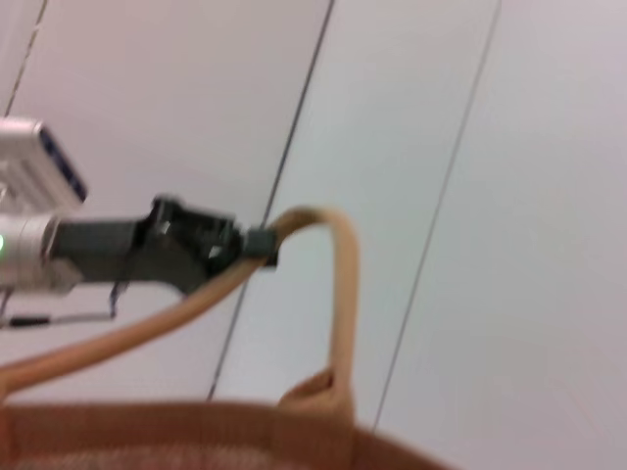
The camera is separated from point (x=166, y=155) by 96 cm.
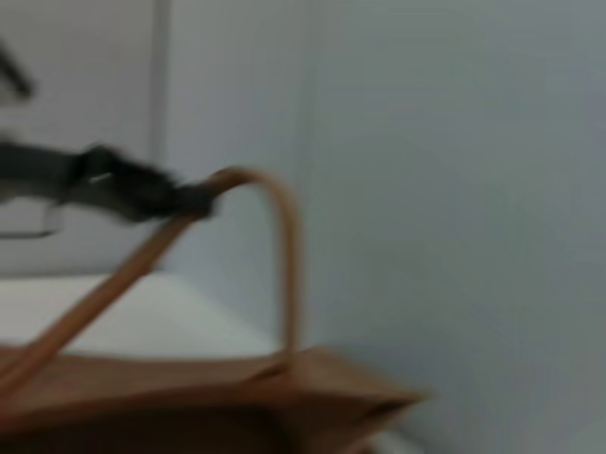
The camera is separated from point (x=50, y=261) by 88 cm.
